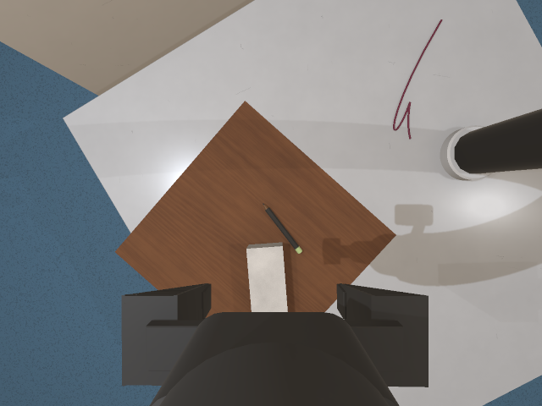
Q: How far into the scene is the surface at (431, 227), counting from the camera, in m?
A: 0.428
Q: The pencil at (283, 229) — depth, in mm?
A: 424
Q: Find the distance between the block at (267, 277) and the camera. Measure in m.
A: 0.404
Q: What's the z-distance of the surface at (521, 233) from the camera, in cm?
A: 42.4
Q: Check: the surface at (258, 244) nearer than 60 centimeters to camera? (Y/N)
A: Y
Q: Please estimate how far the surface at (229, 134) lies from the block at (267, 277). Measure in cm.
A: 25.3
